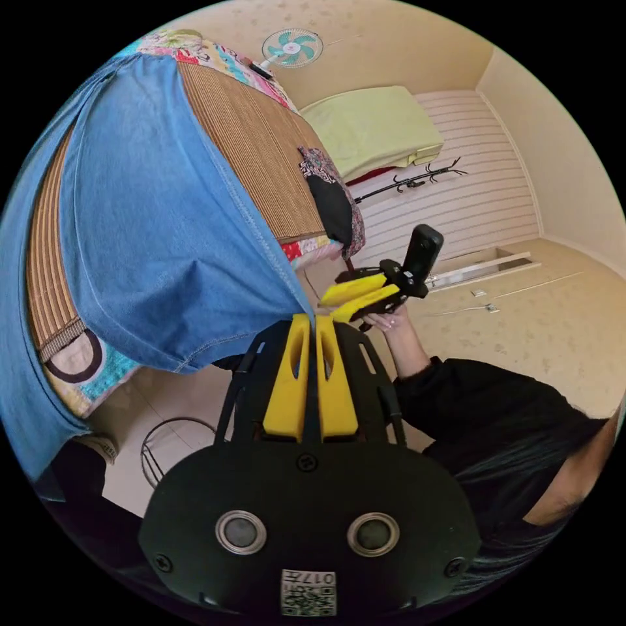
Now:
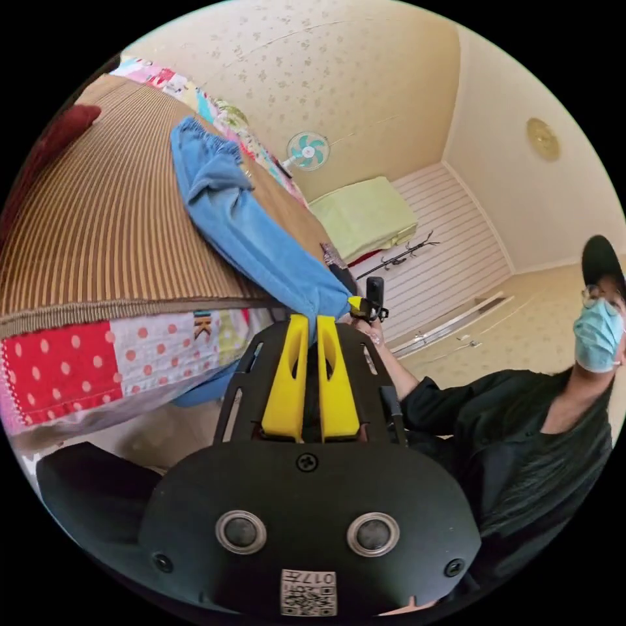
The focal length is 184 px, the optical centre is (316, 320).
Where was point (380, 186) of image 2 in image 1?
[398, 95]
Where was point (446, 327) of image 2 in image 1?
[460, 273]
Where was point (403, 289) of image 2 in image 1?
[417, 217]
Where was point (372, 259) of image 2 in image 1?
[381, 177]
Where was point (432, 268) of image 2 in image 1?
[453, 199]
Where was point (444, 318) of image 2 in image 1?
[459, 259]
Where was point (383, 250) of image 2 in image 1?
[397, 168]
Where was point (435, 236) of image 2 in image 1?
[463, 164]
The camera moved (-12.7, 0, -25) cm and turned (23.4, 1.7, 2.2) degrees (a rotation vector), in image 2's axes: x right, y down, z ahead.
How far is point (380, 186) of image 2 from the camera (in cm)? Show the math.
Same point in image 1: (398, 95)
Lens distortion: too large to triangulate
Estimated depth: about 180.6 cm
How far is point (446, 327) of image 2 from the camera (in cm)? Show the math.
Same point in image 1: (460, 273)
Lens distortion: too large to triangulate
Estimated depth: about 157.2 cm
